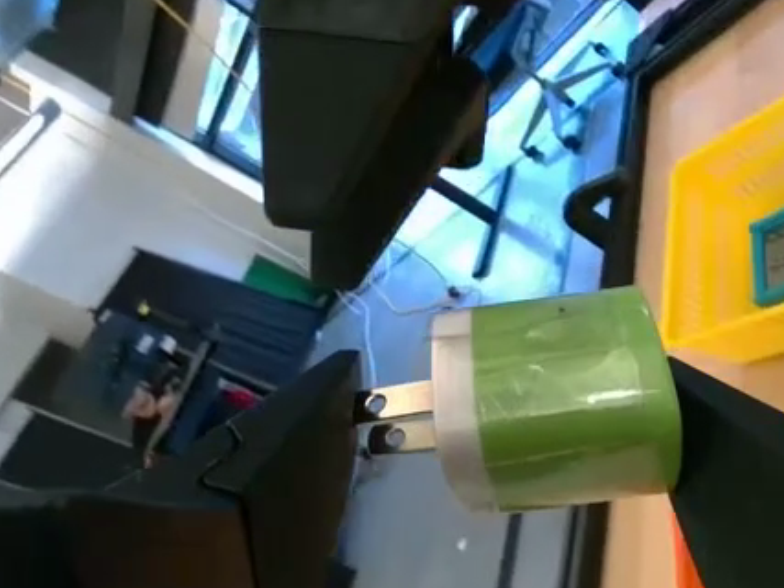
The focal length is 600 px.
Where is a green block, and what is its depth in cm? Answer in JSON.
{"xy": [553, 395], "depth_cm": 8.5}
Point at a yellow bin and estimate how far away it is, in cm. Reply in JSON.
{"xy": [718, 230], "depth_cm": 41.2}
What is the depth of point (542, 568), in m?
1.637
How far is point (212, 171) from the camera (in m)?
4.371
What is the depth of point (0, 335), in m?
3.781
